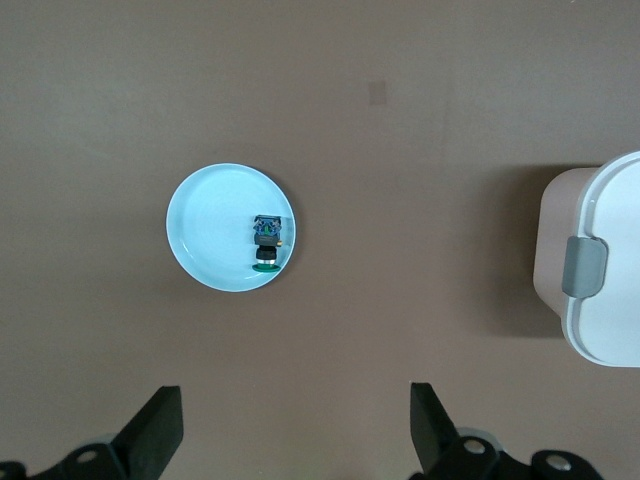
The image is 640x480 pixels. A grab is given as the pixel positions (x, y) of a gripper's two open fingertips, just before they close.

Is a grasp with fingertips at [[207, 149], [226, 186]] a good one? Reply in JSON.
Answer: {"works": true}

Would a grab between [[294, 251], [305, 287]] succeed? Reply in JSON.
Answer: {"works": false, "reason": "finger_hits_object"}

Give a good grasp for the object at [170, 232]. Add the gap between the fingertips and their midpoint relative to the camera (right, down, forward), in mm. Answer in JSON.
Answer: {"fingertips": [[248, 250], [273, 285]], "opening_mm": 63, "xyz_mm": [-90, 34, 569]}

